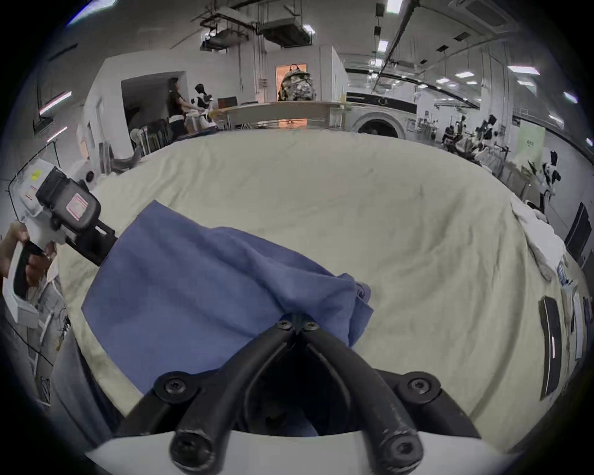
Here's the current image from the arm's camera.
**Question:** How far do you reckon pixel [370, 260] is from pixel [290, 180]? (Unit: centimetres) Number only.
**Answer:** 19.7

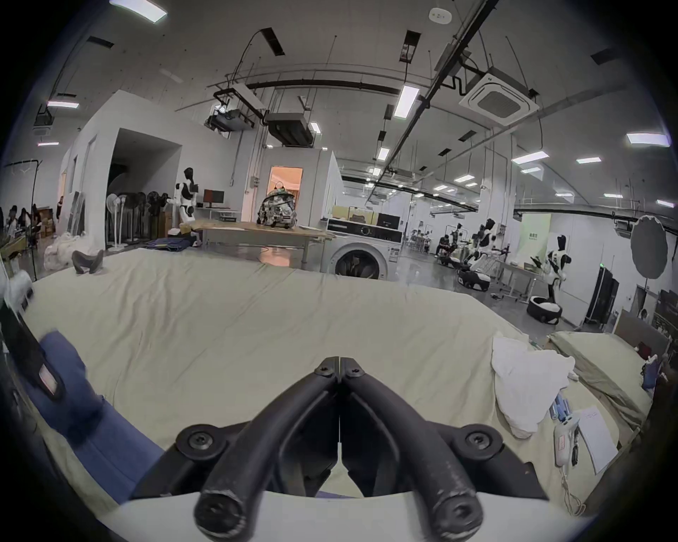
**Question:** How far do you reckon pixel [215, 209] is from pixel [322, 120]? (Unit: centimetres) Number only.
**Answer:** 558.8

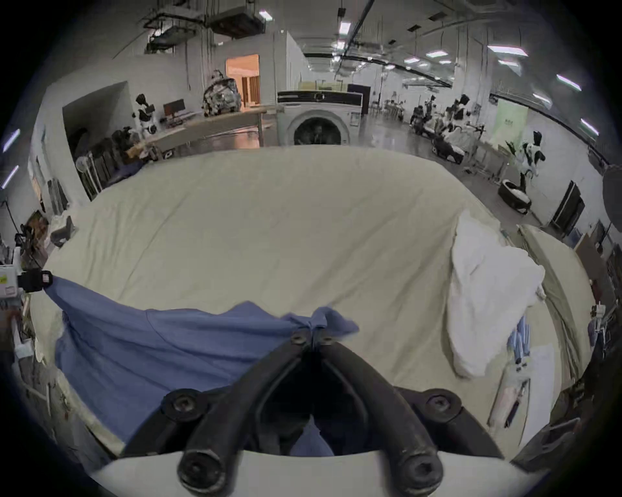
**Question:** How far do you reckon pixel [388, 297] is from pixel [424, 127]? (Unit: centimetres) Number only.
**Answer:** 676.9

